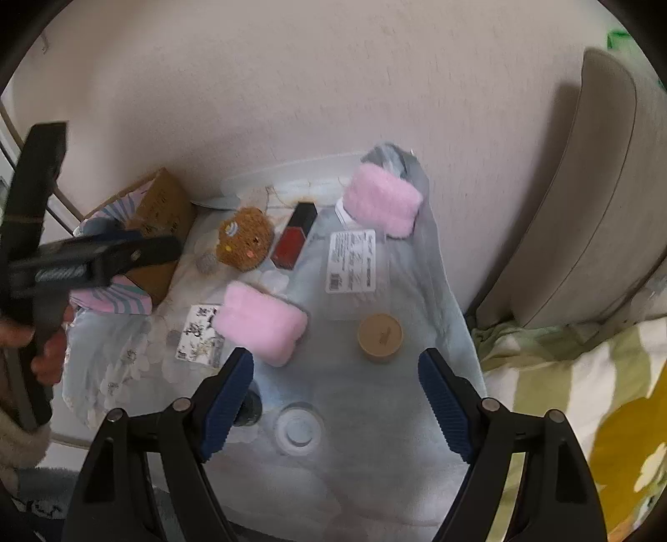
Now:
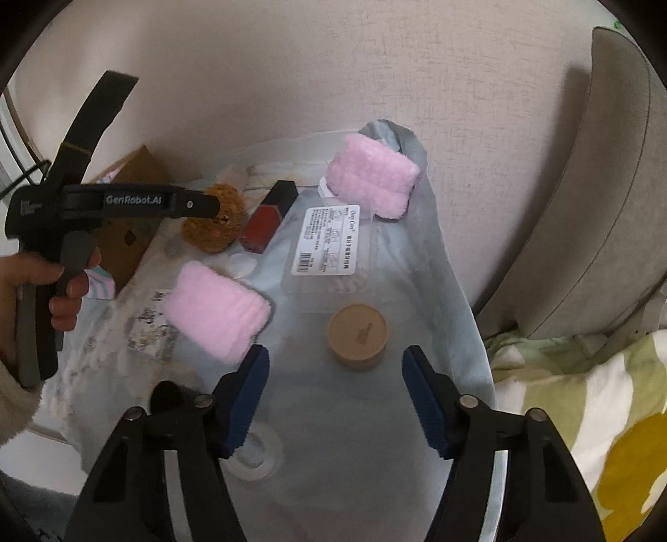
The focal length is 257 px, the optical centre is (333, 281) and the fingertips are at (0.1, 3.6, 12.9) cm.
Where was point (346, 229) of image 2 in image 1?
[365, 252]
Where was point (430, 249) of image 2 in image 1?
[432, 270]
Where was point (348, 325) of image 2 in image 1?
[372, 330]
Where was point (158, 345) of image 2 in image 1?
[209, 354]
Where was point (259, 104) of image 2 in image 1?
[273, 127]
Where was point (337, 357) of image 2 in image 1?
[365, 354]
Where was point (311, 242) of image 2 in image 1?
[338, 264]
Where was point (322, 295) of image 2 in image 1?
[349, 306]
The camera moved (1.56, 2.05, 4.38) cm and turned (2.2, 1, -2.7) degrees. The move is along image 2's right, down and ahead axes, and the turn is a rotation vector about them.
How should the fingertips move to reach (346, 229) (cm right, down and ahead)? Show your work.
Same point in image 1: (365, 252)
Lens distortion: small
Without the rotation = (365, 252) rotated by (-2.2, -1, 2.7) degrees = (361, 263)
Shift in y = 263 - 229 = 34 px
Pixels from centre = 263 - 281 = -18 px
Depth = (focal length × move down - pixels from centre × move ahead) / shift = (257 × 2.05 - (-18) × 4.38) / 34 = (526.85 - (-78.84)) / 34 = 605.69 / 34 = 17.8 cm
Right of the camera = (x - centre x) × depth / focal length = (346 - 333) × 17.8 / 257 = 0.9 cm
Down from the camera = (y - centre y) × depth / focal length = (229 - 281) × 17.8 / 257 = -3.6 cm
Offset = (right, down, depth) - fingertips = (0.9, -3.6, 17.8) - (0.1, 3.6, 12.9) = (0.8, -7.2, 4.9) cm
Would closing now pinch that exact spot? no
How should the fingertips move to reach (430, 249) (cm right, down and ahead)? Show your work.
Same point in image 1: (432, 270)
Lens distortion: small
Without the rotation = (432, 270) rotated by (-2.2, -1, 2.7) degrees = (427, 284)
Shift in y = 284 - 249 = 35 px
Pixels from centre = 284 - 281 = 3 px
Depth = (focal length × move down - pixels from centre × move ahead) / shift = (257 × 2.05 - 3 × 4.38) / 35 = (526.85 - 13.14) / 35 = 513.71 / 35 = 14.7 cm
Right of the camera ≈ 5.9 cm
Down from the camera ≈ -1.9 cm
Offset = (right, down, depth) - fingertips = (5.9, -1.9, 14.7) - (0.1, 3.6, 12.9) = (5.8, -5.5, 1.8) cm
Would closing now pinch that exact spot? no
